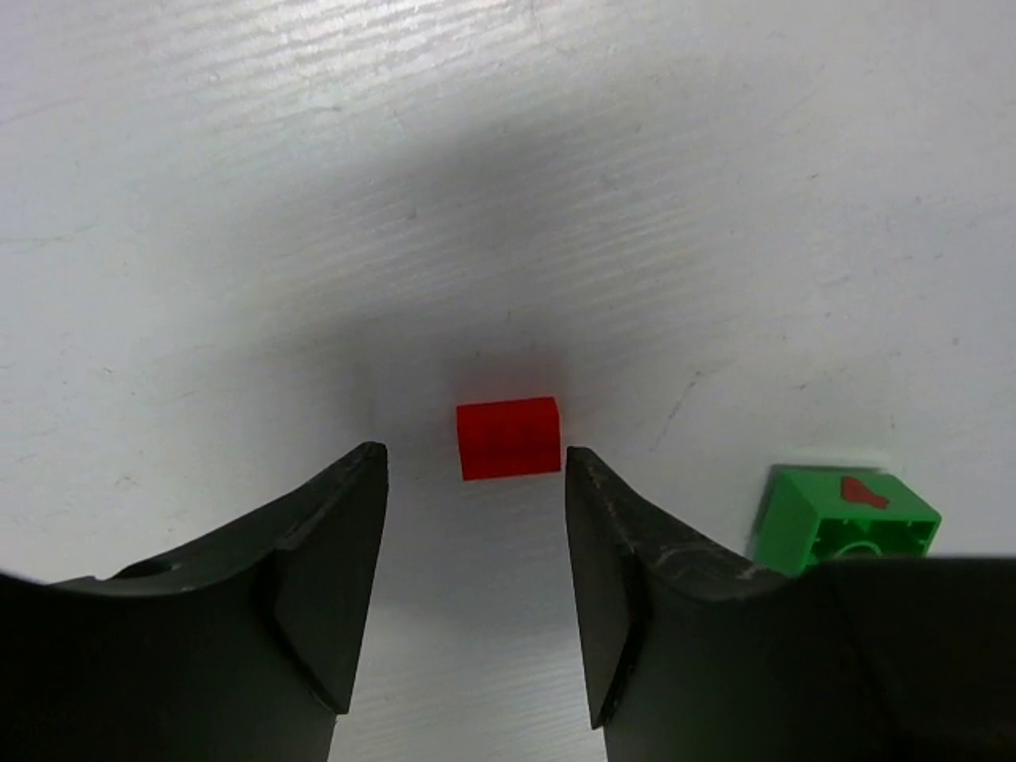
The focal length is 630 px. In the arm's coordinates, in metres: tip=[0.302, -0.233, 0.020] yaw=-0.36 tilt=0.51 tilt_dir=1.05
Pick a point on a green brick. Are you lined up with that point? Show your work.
Green brick: at (823, 515)
Where the gripper would land: (473, 457)
Error right in the image ≈ 0.080 m
Error up in the image ≈ -0.011 m
Image right, in the arm's axes = (cos(yaw), sin(yaw)) = (cos(-0.36), sin(-0.36)) = (0.936, -0.352)
Image up, in the arm's axes = (-sin(yaw), cos(yaw)) = (0.352, 0.936)
Move = error right * image right + error up * image up = 0.080 * (0.936, -0.352) + (-0.011) * (0.352, 0.936) = (0.071, -0.038) m
Goal = tip + move = (0.302, -0.233) + (0.071, -0.038) = (0.373, -0.271) m
Length of the move = sqrt(0.071^2 + (-0.038)^2) = 0.081 m
Lined up (within 0.02 m)? 0.081 >= 0.02, so no
